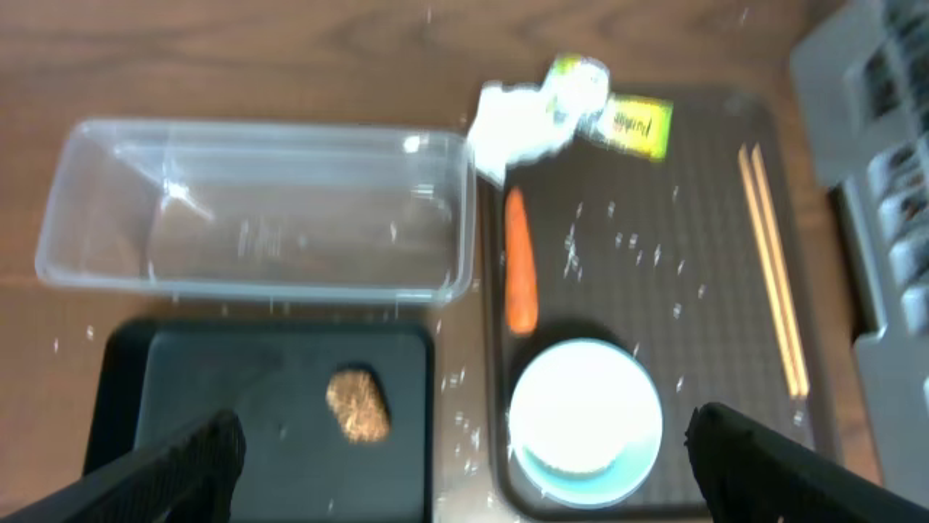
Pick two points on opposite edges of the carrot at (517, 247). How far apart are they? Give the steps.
Actual size ≈ 13.7 cm
Edge pixels: (513, 189), (524, 334)
Size in the image = √((524 - 513)² + (334 - 189)²) = 145 px
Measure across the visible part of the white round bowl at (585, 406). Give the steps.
Actual size ≈ 12.0 cm
Edge pixels: (508, 423), (661, 423)
Size in the image = 661 - 508 = 153 px
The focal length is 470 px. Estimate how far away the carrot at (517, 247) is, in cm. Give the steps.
Depth = focal length × actual size / size in the image = 470 × 13.7 / 145 = 44.4 cm
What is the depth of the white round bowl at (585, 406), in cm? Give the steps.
Depth = focal length × actual size / size in the image = 470 × 12.0 / 153 = 36.9 cm
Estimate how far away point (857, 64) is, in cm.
42.9
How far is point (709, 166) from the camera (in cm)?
47.3
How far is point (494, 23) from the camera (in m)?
0.514
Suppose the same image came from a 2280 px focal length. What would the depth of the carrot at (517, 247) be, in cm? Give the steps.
Depth = focal length × actual size / size in the image = 2280 × 13.7 / 145 = 215.4 cm
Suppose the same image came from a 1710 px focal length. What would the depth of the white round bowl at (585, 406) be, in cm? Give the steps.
Depth = focal length × actual size / size in the image = 1710 × 12.0 / 153 = 134.1 cm
